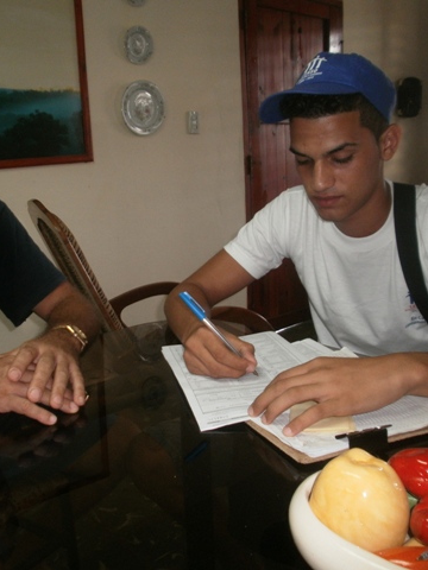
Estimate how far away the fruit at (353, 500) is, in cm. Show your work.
Endpoints: (312, 485), (407, 534)
Real span ≈ 8.0 cm
Span in the image = √((407 − 312)² + (534 − 485)²) = 107 px
Focal length ≈ 570 px
Depth = focal length × real span ÷ span in the image = 570 × 8.0 ÷ 107 = 42.6 cm
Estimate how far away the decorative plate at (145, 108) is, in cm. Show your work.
Endpoints: (143, 80), (143, 136)
Real span ≈ 26.5 cm
Span in the image = 136 − 80 = 56 px
Depth = focal length × real span ÷ span in the image = 570 × 26.5 ÷ 56 = 269.7 cm
